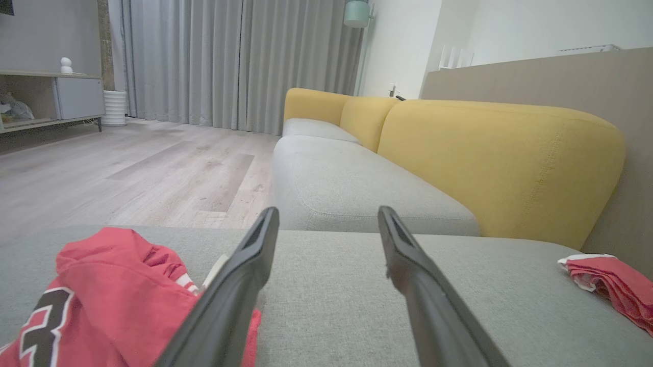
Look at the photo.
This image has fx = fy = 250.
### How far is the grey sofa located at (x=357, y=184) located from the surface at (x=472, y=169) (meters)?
Approx. 0.416 meters.

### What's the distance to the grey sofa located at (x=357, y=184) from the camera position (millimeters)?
Approx. 737 millimeters.

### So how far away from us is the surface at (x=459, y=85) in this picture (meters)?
Approx. 1.394 meters.

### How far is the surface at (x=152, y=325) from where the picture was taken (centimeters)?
Approx. 14.9 centimeters.

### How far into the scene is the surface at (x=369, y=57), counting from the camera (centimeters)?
Approx. 295.6 centimeters.

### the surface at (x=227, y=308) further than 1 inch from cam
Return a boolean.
True

